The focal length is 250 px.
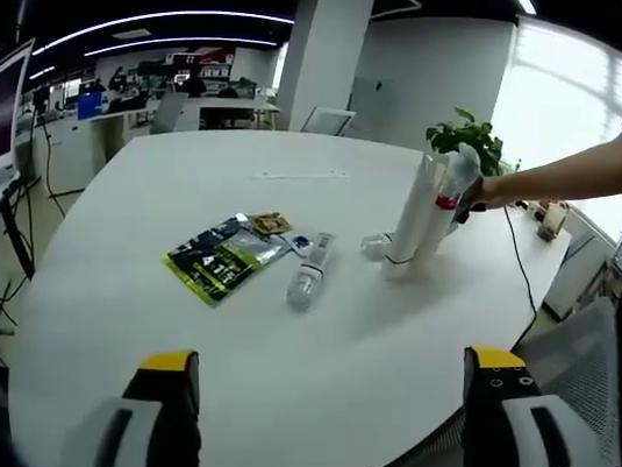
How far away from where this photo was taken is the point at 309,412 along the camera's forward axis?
171 mm

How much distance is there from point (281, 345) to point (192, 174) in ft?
1.59

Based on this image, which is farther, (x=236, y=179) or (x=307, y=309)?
(x=236, y=179)

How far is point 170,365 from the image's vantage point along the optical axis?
0.263 ft

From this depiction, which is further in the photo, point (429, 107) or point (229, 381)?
point (429, 107)

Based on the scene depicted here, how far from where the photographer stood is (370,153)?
1.04m

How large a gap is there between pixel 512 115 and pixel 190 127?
3.13 m

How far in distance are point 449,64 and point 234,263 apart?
10.473 feet

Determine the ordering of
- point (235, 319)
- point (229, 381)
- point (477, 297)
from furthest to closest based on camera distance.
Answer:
point (477, 297) > point (235, 319) > point (229, 381)

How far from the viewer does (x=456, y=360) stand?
8.94 inches

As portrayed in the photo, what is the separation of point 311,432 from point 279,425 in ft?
0.09

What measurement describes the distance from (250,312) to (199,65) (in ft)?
17.68

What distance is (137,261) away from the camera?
0.28 m

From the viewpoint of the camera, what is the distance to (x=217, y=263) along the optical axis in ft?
1.00

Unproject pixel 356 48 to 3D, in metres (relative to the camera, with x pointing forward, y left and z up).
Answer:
(2.420, -0.513, 2.348)

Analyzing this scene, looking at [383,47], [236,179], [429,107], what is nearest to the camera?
[236,179]

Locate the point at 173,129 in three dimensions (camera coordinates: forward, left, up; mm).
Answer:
(1581, 1087, 806)

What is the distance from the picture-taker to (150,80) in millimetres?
3617

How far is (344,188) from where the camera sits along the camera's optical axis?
609 mm

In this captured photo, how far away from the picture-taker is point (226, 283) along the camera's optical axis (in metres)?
0.28

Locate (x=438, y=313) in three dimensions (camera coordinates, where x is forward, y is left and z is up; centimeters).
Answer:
(29.2, -17.4, -11.1)

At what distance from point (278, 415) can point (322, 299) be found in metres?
0.15

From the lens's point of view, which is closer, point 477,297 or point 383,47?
point 477,297
